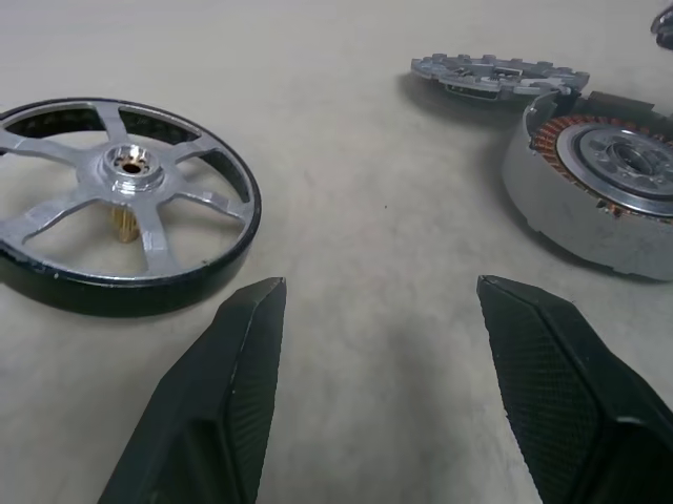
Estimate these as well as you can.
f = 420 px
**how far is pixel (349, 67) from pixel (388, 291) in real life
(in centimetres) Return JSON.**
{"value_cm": 14.5}

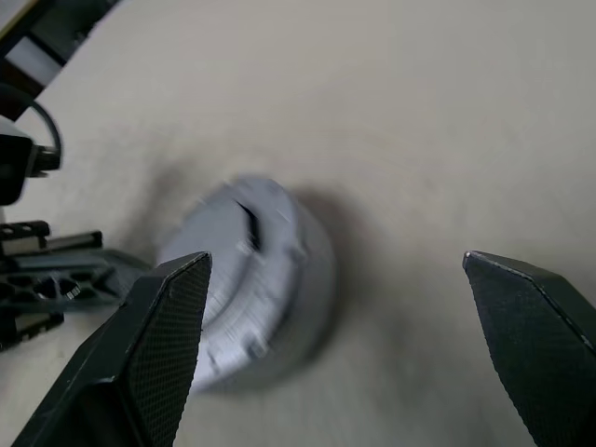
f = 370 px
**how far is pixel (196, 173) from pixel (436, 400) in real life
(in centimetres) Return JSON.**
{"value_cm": 18.9}

